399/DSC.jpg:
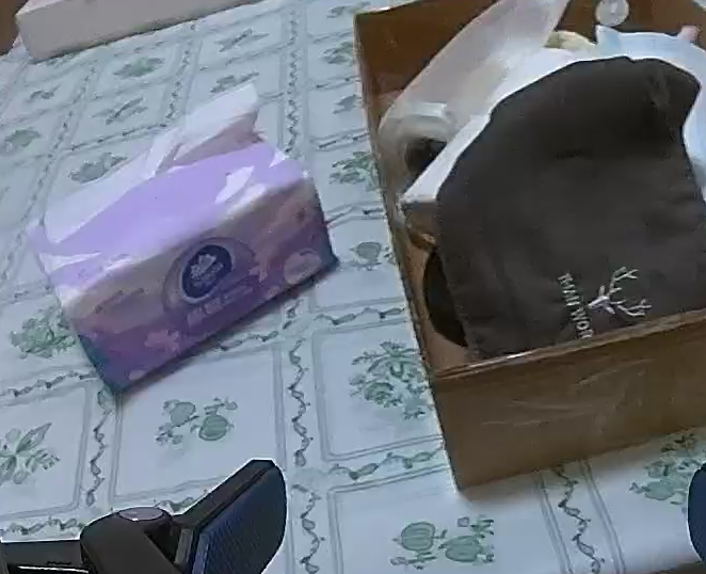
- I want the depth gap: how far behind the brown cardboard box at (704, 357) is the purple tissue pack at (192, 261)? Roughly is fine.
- Along the optical axis, the purple tissue pack at (192, 261) is offset behind the brown cardboard box at (704, 357) by 0.10 meters.
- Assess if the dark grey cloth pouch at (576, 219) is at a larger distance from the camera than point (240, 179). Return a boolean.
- False
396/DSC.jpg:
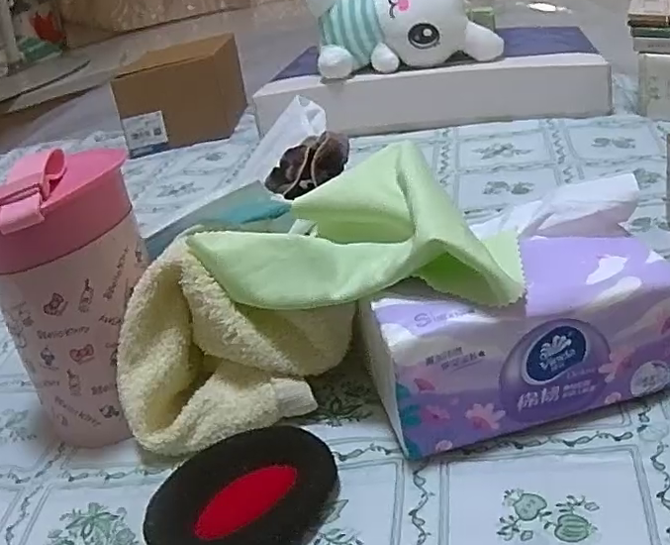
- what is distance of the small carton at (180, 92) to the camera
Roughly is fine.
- In camera coordinates, the small carton at (180, 92) has a depth of 0.83 meters.
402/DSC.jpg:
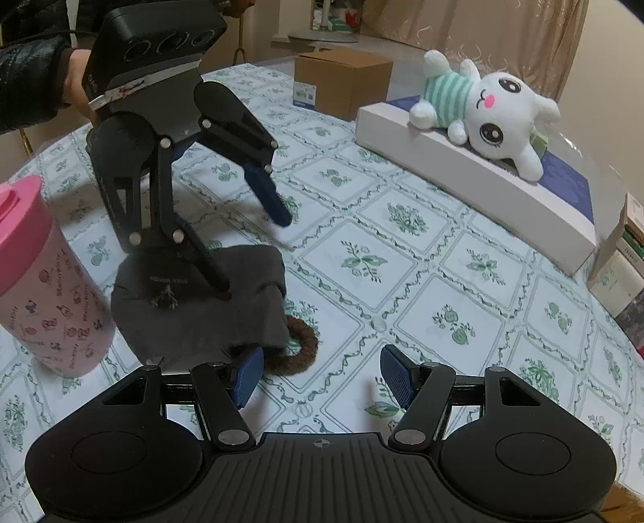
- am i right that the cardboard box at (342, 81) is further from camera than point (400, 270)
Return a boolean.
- True
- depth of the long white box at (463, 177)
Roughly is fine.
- From the lens, the long white box at (463, 177) is about 0.32 meters away.
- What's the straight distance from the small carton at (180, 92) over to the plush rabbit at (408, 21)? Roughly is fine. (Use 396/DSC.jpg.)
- Measured in 3D, the distance from the small carton at (180, 92) to the plush rabbit at (408, 21) is 0.27 meters.
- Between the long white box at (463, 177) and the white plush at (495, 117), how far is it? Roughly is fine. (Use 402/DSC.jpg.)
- Measured point to point, the white plush at (495, 117) and the long white box at (463, 177) are 0.09 meters apart.
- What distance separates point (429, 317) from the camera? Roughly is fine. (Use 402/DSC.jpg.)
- Along the camera's viewing axis, point (429, 317) is 0.24 meters out.
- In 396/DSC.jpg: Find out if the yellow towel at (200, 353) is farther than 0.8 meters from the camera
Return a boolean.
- False
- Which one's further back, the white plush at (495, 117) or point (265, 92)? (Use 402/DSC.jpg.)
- As for the white plush at (495, 117) and point (265, 92), the farther away is point (265, 92).
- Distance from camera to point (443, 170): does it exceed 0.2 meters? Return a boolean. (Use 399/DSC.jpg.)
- True
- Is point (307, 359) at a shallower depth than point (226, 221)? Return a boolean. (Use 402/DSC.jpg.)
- True
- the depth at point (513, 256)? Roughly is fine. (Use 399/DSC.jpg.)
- As far as I can tell, point (513, 256) is 0.31 meters from the camera.
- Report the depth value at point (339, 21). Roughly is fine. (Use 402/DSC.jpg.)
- Point (339, 21) appears at a camera distance of 1.43 meters.
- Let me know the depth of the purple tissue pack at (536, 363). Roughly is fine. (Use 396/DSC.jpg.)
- The purple tissue pack at (536, 363) lies at roughly 0.30 meters from the camera.
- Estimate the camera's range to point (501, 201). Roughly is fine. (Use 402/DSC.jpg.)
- Point (501, 201) is at a depth of 0.30 meters.
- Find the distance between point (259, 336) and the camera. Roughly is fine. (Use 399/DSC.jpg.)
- The scene depth at point (259, 336) is 0.39 meters.
